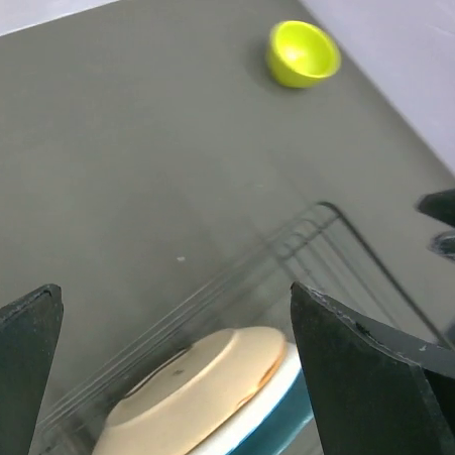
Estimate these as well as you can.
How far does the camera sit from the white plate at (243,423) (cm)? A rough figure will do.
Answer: Approximately 25 cm.
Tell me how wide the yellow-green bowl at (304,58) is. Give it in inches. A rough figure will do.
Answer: About 5 in, judging by the image.
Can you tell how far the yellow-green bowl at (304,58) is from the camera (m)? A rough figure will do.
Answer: Approximately 0.65 m.
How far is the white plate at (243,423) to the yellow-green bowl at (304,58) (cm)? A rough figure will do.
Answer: Estimated: 61 cm.
